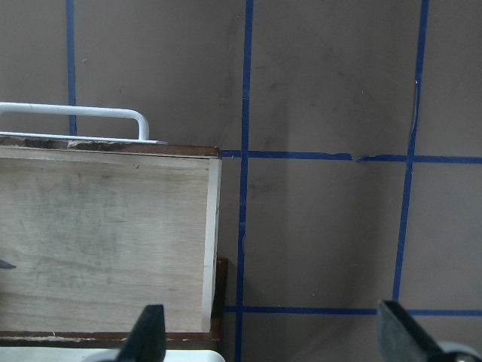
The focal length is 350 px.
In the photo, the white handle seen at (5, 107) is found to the left of the gripper.
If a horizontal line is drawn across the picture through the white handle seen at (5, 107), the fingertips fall below it.
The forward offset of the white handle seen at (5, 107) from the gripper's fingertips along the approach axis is 20 centimeters.
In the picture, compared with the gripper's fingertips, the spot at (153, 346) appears lower.
